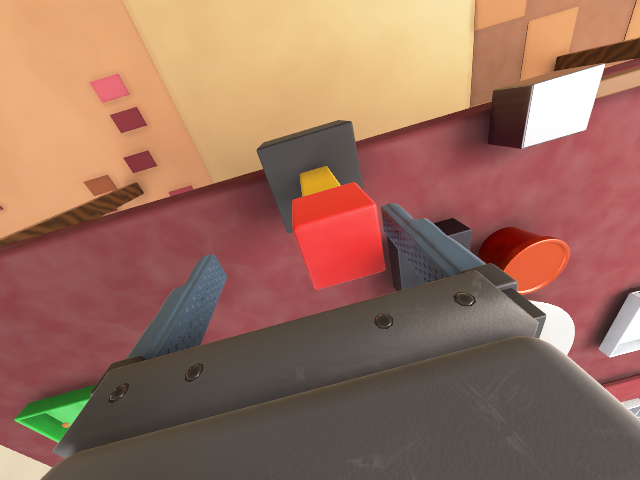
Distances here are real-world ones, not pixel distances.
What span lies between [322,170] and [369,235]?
11.5cm

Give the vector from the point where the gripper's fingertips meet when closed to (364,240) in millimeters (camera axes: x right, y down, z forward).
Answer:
(34, -2, -42)

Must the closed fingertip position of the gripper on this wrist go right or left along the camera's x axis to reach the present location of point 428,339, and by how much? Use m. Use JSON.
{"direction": "right", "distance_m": 0.037}

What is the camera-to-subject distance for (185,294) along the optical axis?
11.6 centimetres

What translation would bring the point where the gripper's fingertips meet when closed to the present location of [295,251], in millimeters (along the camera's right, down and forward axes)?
(-23, 15, 177)

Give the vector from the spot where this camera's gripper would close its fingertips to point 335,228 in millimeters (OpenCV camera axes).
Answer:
(20, -7, -46)

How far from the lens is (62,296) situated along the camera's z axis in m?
0.32

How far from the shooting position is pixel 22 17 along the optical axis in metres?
0.68

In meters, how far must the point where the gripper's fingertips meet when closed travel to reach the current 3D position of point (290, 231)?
0.10

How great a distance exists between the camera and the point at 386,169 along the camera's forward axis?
28.8 centimetres

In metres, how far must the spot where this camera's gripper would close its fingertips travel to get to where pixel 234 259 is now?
0.20

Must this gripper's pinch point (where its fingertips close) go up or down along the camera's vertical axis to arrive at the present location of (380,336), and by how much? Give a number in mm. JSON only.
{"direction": "down", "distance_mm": 21}

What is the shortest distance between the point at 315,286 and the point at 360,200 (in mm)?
50

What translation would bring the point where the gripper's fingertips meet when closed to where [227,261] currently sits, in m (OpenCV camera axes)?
(-0.119, 0.029, 0.173)

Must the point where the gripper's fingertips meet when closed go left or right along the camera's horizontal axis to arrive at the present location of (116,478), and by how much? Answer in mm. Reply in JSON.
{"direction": "left", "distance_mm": 25}

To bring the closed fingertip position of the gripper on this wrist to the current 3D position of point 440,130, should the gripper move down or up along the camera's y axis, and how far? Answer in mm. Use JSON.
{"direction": "up", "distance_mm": 133}

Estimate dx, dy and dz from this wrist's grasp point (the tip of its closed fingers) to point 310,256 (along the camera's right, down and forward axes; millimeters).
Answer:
(8, 6, -41)

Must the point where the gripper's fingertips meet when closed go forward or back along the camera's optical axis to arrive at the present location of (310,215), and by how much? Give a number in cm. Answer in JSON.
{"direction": "back", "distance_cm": 4.3}

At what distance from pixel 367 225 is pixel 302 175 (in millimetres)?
120

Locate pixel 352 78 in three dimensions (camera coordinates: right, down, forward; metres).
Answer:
(0.120, -0.594, 0.843)
